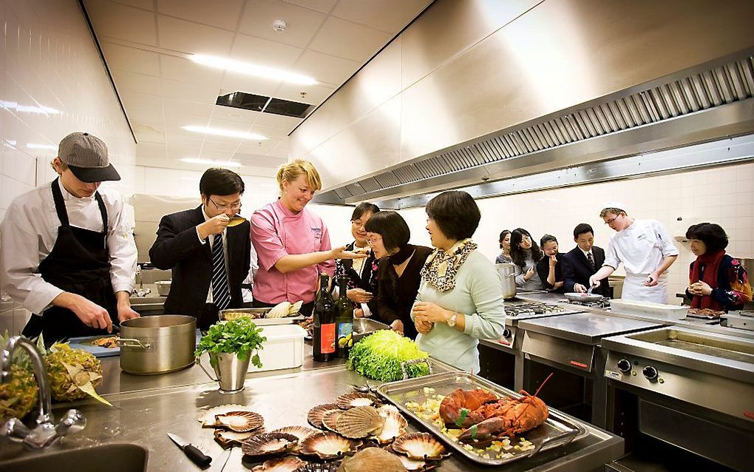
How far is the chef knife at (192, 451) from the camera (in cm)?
87.2
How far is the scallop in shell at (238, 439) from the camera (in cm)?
95.2
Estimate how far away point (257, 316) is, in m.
1.745
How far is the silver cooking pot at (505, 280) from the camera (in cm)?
370.3
